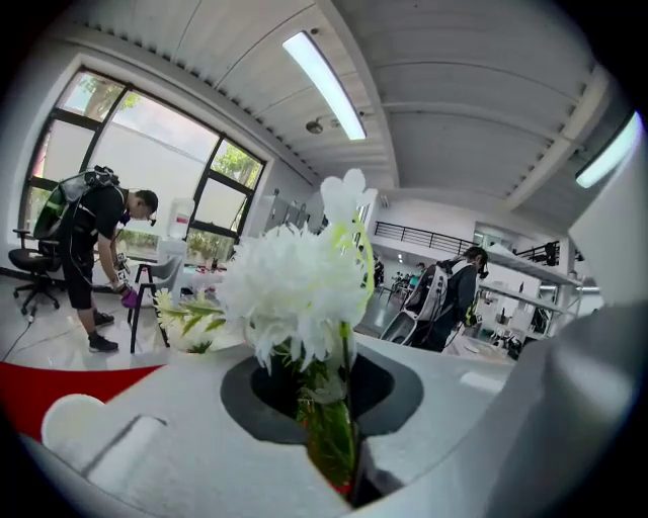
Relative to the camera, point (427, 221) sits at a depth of 5693 millimeters.
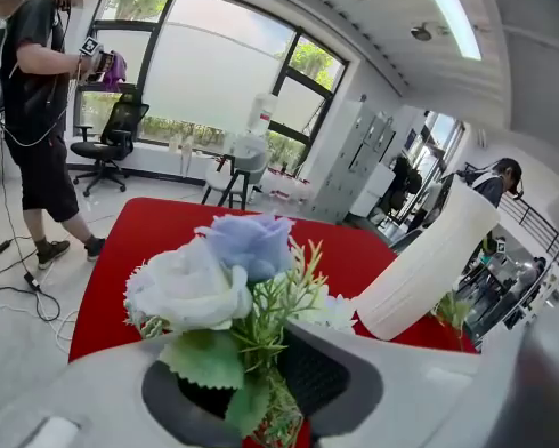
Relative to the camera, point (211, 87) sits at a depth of 1857 millimeters.
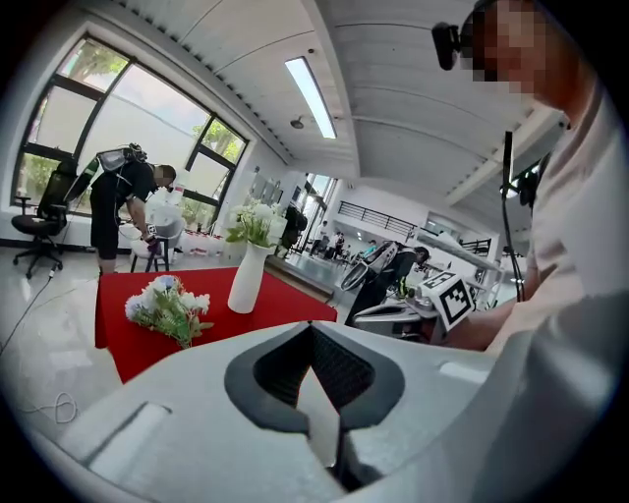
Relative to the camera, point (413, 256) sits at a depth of 1644 millimeters.
